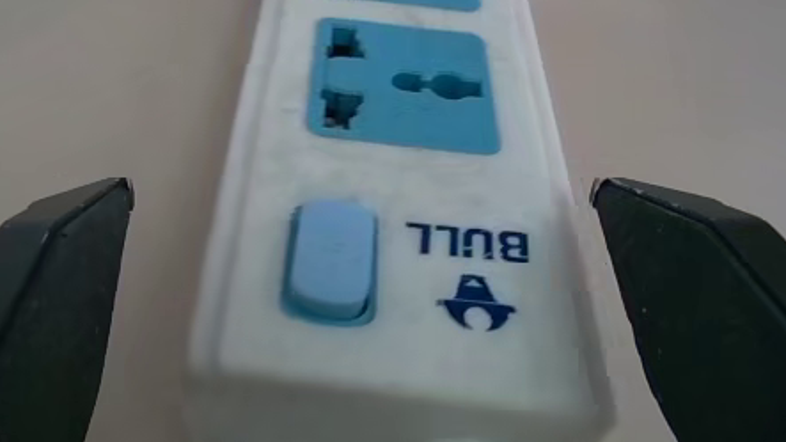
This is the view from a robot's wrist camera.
<question>Suppose a drawer is sized exactly for the blue switch. Could the power strip go in it?</question>
<answer>No</answer>
<question>Suppose the blue switch gets the label 'smaller item' and the power strip gets 'larger item'. Is that labeling mistaken?</question>
<answer>No</answer>
